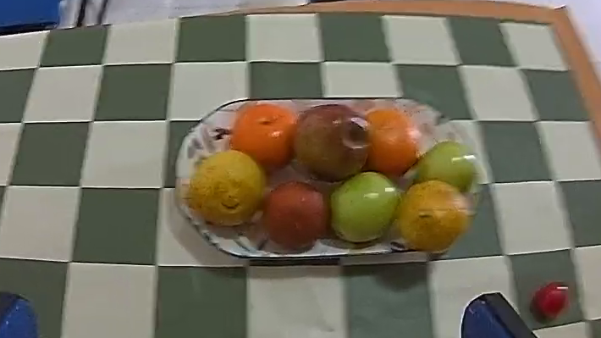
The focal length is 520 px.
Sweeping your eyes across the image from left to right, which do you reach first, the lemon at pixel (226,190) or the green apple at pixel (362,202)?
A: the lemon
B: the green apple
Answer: A
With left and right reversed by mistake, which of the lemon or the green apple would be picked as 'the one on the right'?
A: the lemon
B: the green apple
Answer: A
